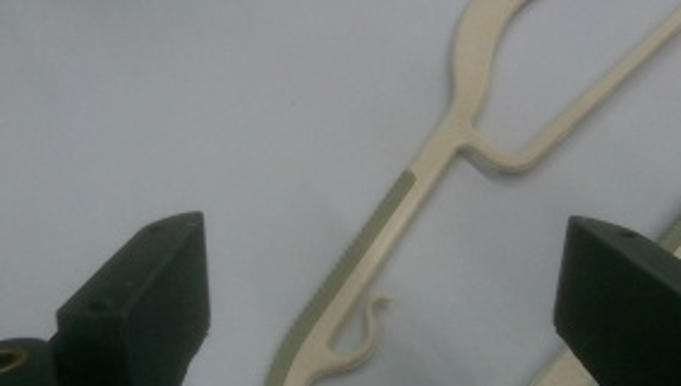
- Give the depth of point x=658, y=128 relative to the camera.
A. 0.196 meters
B. 0.400 meters
- A
- what is distance of point x=82, y=312 to the camera
A. 0.037 meters
B. 0.064 meters
- B
- For the log: distance between point x=641, y=209 and point x=358, y=221?
A. 0.098 meters
B. 0.054 meters
- A
- Measure point x=320, y=305 to point x=658, y=128, straight line.
A. 0.066 meters
B. 0.014 meters
C. 0.030 meters
D. 0.143 meters
- D
- depth from camera for point x=358, y=221
A. 0.347 meters
B. 0.180 meters
- B
- Please report the distance between the lens and point x=519, y=142.
A. 0.097 meters
B. 0.194 meters
- B
